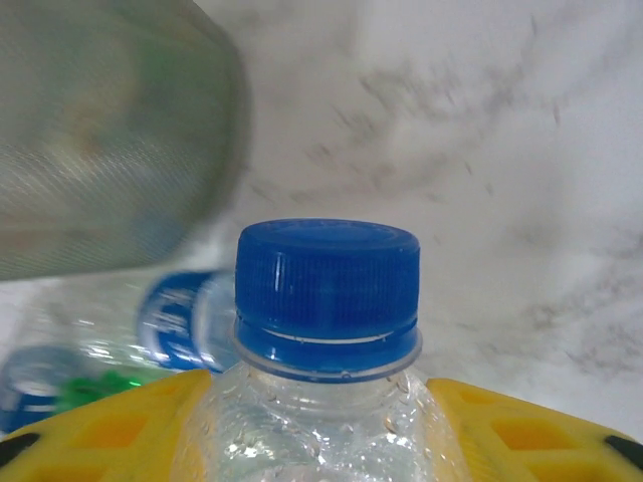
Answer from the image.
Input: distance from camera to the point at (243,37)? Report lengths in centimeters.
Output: 28.5 centimeters
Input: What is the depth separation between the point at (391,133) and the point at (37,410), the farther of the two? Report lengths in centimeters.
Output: 8.2 centimeters
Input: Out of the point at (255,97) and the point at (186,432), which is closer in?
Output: The point at (186,432)
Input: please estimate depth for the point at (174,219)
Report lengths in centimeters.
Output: 25.4 centimeters
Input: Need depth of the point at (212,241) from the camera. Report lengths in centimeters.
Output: 29.2 centimeters
